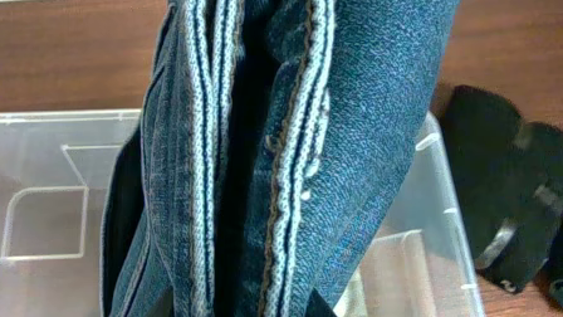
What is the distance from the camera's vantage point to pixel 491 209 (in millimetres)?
392

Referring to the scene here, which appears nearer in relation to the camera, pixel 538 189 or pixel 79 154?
pixel 79 154

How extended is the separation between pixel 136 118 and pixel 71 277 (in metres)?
0.181

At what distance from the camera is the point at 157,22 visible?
479 millimetres

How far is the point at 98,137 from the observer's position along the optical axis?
300 mm

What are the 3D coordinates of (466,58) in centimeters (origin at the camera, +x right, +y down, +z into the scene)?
(22.4, -12.2, 51.8)

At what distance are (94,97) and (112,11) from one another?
11.8 cm

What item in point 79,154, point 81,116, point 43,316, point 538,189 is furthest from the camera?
point 538,189

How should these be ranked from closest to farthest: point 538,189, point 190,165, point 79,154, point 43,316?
1. point 190,165
2. point 79,154
3. point 43,316
4. point 538,189

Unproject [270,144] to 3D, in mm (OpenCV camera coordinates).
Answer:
(-2, -3, 75)

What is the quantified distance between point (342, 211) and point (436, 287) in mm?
254

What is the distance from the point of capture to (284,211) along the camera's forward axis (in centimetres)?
7.4

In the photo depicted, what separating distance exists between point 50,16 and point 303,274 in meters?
0.514

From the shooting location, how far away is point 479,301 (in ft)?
0.898

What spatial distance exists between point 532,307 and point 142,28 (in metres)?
0.509

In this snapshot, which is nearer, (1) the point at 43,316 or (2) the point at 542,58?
(1) the point at 43,316

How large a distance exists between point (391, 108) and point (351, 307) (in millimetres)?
323

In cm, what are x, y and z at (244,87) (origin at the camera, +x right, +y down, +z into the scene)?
(-0.8, -1.4, 8.2)

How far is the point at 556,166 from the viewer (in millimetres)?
425

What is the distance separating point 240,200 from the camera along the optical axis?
8.0cm

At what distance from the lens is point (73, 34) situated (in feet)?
1.502

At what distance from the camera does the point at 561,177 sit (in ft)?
1.386
